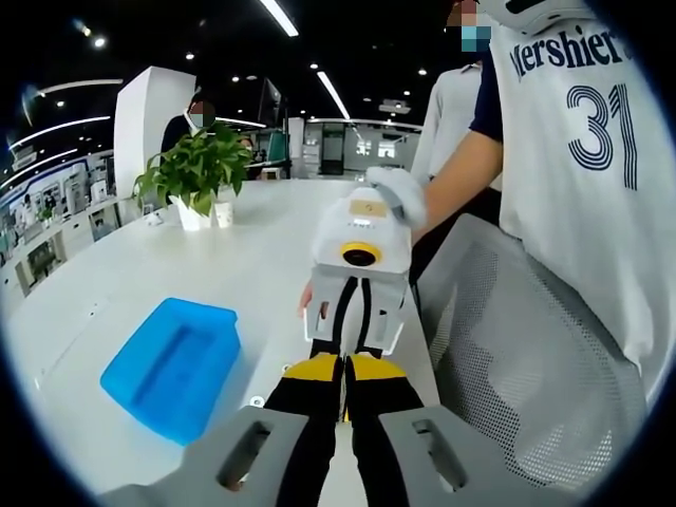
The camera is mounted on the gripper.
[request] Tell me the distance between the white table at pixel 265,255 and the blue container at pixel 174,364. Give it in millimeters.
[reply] 318 mm.
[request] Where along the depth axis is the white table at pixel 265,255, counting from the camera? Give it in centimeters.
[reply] 47.7 cm.
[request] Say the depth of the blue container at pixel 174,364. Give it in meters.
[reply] 0.191 m.
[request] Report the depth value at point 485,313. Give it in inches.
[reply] 9.0 in.
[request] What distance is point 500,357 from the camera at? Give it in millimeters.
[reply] 175 mm.
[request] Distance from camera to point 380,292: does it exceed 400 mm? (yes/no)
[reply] No.
